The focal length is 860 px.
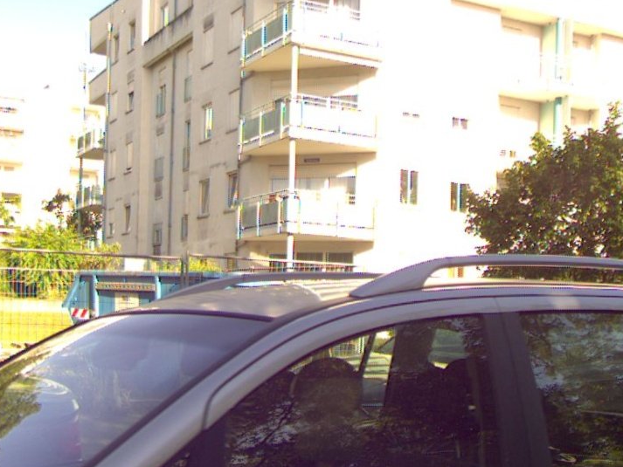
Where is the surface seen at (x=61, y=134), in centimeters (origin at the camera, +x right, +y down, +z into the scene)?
(-2281, -869, 7728)

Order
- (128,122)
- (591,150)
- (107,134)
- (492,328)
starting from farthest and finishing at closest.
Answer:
(107,134), (128,122), (591,150), (492,328)

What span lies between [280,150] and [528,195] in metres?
12.1

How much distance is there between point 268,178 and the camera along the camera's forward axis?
29.4 metres

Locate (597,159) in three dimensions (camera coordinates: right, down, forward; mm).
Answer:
(5491, -1352, 17686)

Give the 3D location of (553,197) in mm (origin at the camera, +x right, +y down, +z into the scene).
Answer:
(4720, -643, 17816)

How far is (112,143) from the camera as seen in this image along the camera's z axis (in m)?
41.4

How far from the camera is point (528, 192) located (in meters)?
18.4

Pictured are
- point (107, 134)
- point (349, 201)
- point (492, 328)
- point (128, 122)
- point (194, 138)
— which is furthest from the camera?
point (107, 134)

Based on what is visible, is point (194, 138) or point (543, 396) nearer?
point (543, 396)

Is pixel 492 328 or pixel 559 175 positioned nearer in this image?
pixel 492 328

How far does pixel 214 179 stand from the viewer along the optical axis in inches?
1236

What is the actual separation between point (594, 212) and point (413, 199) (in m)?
11.7

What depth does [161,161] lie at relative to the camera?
37225mm

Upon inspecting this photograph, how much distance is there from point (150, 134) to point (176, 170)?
370 cm

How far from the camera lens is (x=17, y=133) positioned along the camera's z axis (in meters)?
75.8

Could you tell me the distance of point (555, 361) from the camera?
8.18 ft

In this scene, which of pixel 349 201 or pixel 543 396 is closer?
pixel 543 396

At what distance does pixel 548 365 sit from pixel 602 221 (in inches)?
623

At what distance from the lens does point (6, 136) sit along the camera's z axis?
7575cm

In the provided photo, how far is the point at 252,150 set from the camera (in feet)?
96.2

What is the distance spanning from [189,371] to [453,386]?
2.48 ft

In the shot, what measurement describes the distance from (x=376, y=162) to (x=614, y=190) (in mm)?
11538
